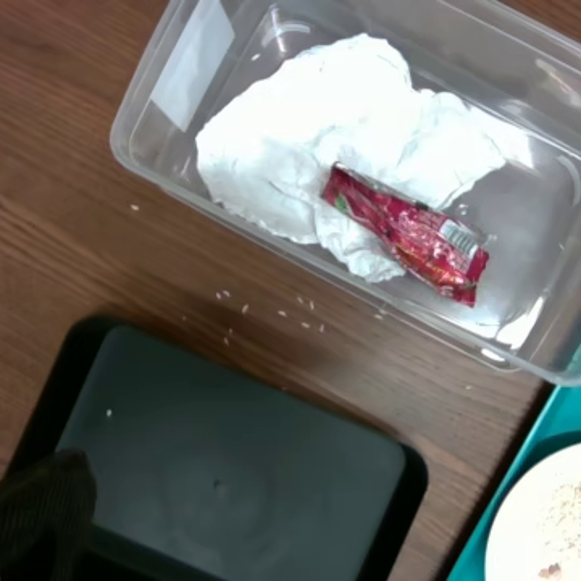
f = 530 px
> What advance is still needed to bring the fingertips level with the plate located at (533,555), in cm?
Approximately 19.5 cm.
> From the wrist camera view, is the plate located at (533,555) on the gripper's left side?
No
